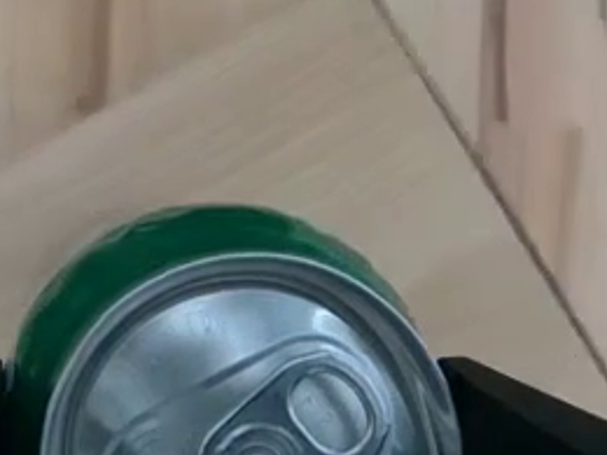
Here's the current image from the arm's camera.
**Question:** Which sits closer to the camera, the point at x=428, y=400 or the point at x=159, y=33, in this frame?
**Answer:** the point at x=428, y=400

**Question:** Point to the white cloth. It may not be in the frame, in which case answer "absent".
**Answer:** absent

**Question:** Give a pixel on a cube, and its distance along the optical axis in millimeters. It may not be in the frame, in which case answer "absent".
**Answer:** absent

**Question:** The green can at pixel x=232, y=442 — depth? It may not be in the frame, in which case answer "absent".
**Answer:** approximately 88 mm

